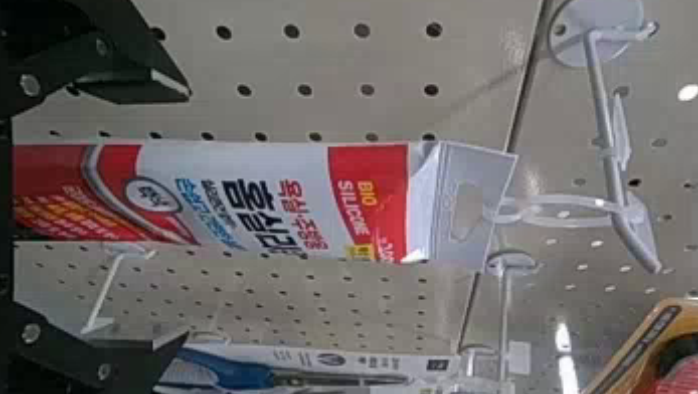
What distance is the point at <664, 392> from the camera at? Give it in centimetres. Answer: Around 22.2cm.
What distance is the point at <31, 230> from the camera at? Give it in centimetres. Answer: Around 13.6cm.
What distance is the point at <548, 17> from the camera at? Give it in centimetres. Answer: Around 16.2cm.
What distance is the point at <674, 195> from the camera at? Give it in centimetres. Answer: Around 22.4cm.
What distance is the point at <87, 107> from the camera at? Give it in centimetres. Answer: Around 23.1cm.
What distance is the point at <176, 135> from the camera at? Give it in centimetres. Answer: Around 24.0cm.
What is the distance between the camera and the point at <33, 262>? Give it in centimetres. Answer: Its depth is about 37.7cm.
Using depth, how far is the point at <31, 230> from the point at <664, 392>? Give it in centimetres. Answer: Estimated: 29.8cm.
